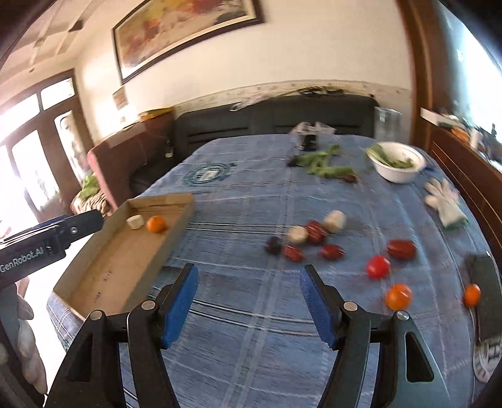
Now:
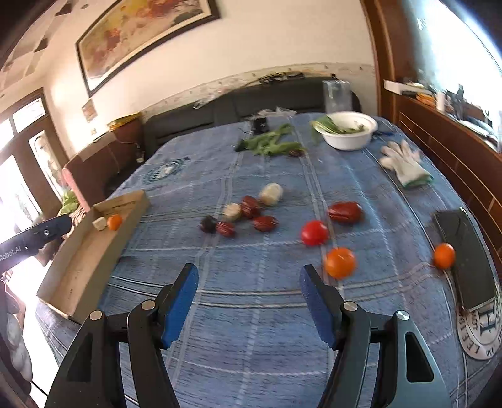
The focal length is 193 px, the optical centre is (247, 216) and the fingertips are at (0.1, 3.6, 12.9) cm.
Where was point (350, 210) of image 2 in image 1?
[407, 248]
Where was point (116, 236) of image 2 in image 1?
[163, 243]
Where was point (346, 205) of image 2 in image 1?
[403, 243]
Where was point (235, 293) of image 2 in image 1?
[306, 321]
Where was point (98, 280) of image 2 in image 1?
[139, 290]
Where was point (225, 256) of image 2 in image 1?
[293, 281]
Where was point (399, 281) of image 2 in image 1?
[438, 315]
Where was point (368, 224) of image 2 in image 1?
[419, 262]
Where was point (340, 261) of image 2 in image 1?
[401, 296]
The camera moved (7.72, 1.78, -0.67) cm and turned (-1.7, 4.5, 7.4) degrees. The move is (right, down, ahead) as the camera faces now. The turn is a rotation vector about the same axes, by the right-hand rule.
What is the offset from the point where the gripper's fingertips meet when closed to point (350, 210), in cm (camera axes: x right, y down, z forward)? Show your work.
In image 1: (407, 248)
Lens distortion: too large to triangulate
Estimated depth ≈ 21.8 cm
Right of the camera ≈ 12.9 cm
Down from the camera ≈ -0.8 cm
From the fingertips = (right, down, depth) - fingertips = (12.9, -0.8, 21.8) - (0.1, 3.6, 12.9) = (12.8, -4.4, 8.9) cm
If I closed now, would that point be between the fingertips? no
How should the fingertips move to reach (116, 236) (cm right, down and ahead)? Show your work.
In image 1: (163, 243)
Lens distortion: too large to triangulate
Estimated depth ≈ 27.2 cm
Right of the camera ≈ -22.3 cm
Down from the camera ≈ 3.3 cm
From the fingertips = (right, down, depth) - fingertips = (-22.3, 3.3, 27.2) - (0.1, 3.6, 12.9) = (-22.4, -0.3, 14.3) cm
If I closed now, would that point be between the fingertips? no
